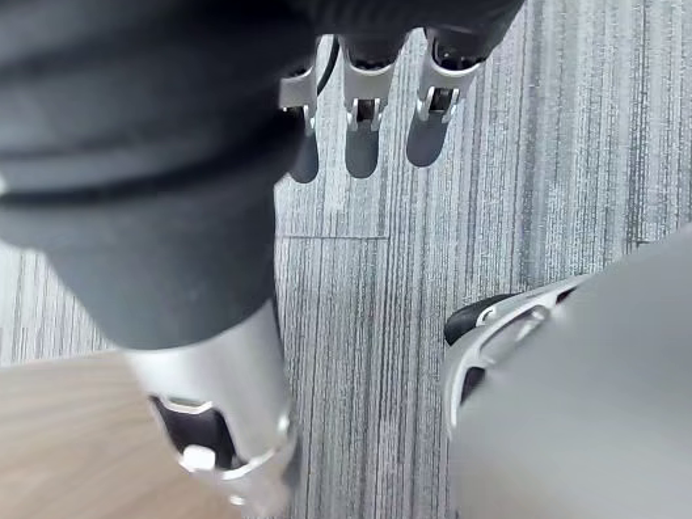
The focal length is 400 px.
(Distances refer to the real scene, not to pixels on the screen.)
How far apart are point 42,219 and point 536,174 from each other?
0.609 m

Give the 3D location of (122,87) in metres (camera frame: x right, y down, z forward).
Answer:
(-0.021, -0.016, 0.036)

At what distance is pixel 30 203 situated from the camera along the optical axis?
0.126 ft

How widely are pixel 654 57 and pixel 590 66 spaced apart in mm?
70

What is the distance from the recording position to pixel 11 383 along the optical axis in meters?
0.350

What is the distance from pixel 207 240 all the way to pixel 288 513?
2.430ft

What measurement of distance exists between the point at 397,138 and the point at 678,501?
577 mm

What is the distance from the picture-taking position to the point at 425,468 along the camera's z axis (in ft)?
1.910

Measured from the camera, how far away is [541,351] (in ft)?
0.607

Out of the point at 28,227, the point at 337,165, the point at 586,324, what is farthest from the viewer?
the point at 337,165

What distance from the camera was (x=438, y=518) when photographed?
0.571 meters

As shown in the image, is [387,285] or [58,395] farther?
[387,285]

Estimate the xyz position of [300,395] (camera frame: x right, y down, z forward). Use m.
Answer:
(-0.077, 0.227, 0.655)

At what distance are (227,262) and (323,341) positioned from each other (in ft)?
2.017

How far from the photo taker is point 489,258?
0.576 meters

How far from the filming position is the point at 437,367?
588 millimetres

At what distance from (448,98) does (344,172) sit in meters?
0.516

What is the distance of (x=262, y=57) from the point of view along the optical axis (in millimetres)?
45

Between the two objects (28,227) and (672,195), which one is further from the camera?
(672,195)

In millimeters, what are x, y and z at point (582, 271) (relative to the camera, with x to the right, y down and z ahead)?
(303, 16, 539)

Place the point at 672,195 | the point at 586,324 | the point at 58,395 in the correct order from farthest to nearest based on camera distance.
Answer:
the point at 672,195, the point at 58,395, the point at 586,324

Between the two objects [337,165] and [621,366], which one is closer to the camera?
[621,366]

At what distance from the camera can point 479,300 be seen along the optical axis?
1.888ft
